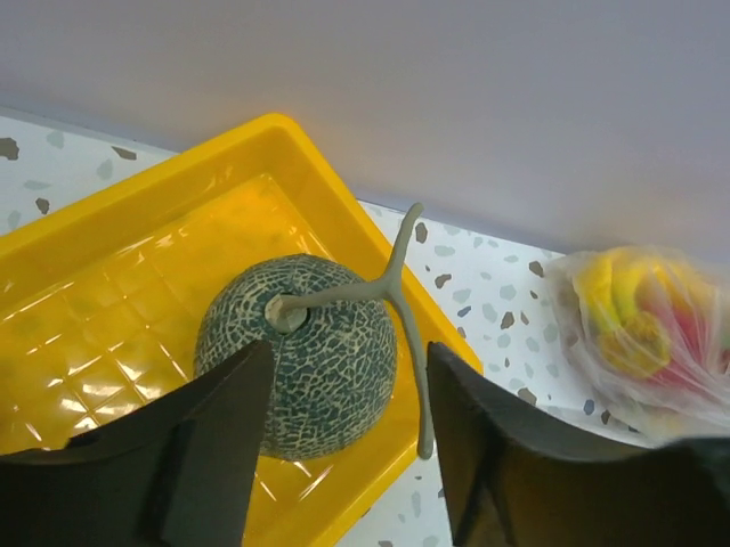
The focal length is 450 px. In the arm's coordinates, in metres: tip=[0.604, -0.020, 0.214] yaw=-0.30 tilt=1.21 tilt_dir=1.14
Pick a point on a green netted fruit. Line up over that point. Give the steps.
Green netted fruit: pixel (302, 354)
Where the gripper would land: (304, 376)
Gap right in the image ≈ -0.001 m
Gap up in the image ≈ 0.010 m
Image right, in the arm's axes = (cos(yaw), sin(yaw)) = (cos(-0.30), sin(-0.30)) = (0.955, -0.296)
Image up, in the arm's axes = (-sin(yaw), cos(yaw)) = (0.296, 0.955)
Move = gap right × image right + gap up × image up = -0.001 × (0.955, -0.296) + 0.010 × (0.296, 0.955) = (0.002, 0.010) m
New position = tip + move = (0.604, -0.020) + (0.002, 0.010) = (0.606, -0.010) m
Length of the move = √(0.002² + 0.010²) = 0.010 m
Lined up to begin with (within 0.02 m)? 0.010 < 0.02, so yes
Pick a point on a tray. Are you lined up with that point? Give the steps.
Tray: pixel (138, 262)
Where the gripper would land: (304, 376)
Gap right in the image ≈ -0.098 m
Gap up in the image ≈ 0.088 m
Image right, in the arm's axes = (cos(yaw), sin(yaw)) = (cos(-0.30), sin(-0.30)) = (0.955, -0.296)
Image up, in the arm's axes = (-sin(yaw), cos(yaw)) = (0.296, 0.955)
Move = gap right × image right + gap up × image up = -0.098 × (0.955, -0.296) + 0.088 × (0.296, 0.955) = (-0.068, 0.113) m
New position = tip + move = (0.604, -0.020) + (-0.068, 0.113) = (0.536, 0.093) m
Length of the move = √((-0.068)² + 0.113²) = 0.132 m
Lined up (within 0.02 m)? 0.132 ≥ 0.02, so no
